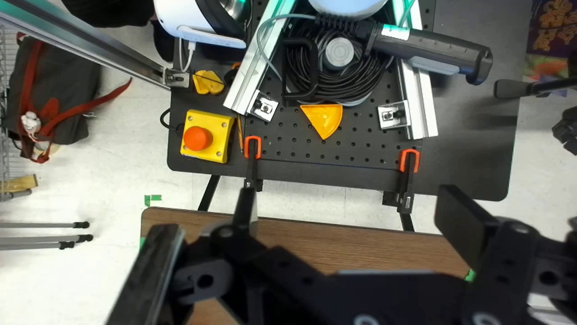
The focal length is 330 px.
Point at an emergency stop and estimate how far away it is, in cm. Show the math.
Position in the image: (208, 136)
Opposite edges: (183, 131), (230, 140)
Size in pixels = √((230 − 183)² + (140 − 131)²) = 48 px
True size ≈ 7.9 cm
Depth = focal length × true size ÷ size in pixels = 330 × 7.9 ÷ 48 = 54.3 cm
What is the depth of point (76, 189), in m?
1.412
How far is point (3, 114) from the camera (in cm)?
131.6
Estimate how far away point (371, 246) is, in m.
0.593
